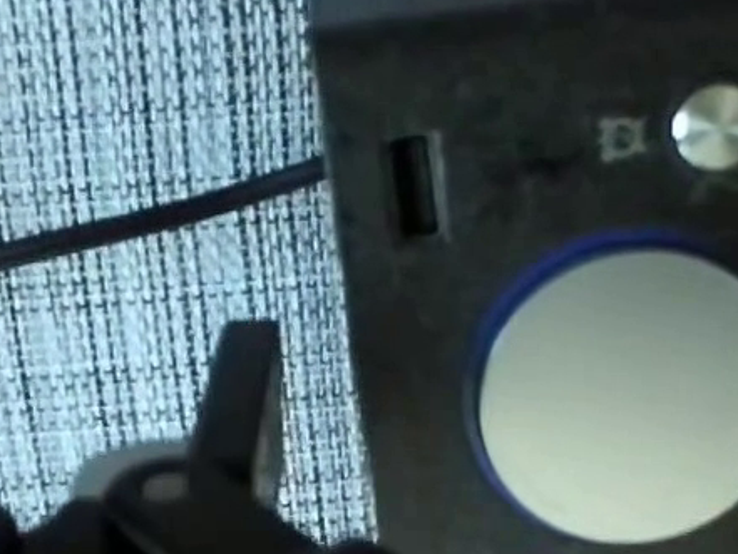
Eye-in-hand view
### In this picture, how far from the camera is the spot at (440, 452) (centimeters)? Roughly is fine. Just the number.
15

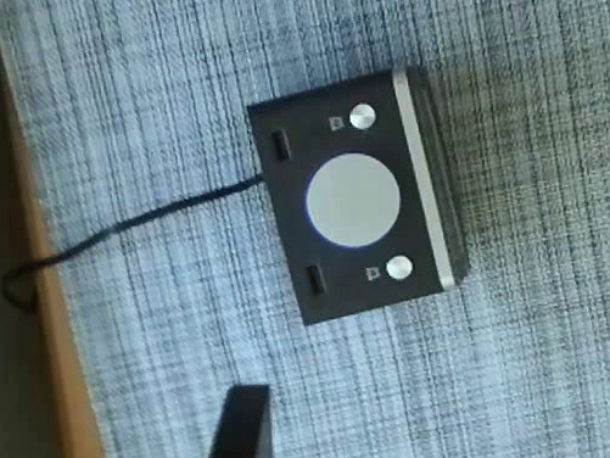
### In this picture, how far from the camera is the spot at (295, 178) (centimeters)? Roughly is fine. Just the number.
37

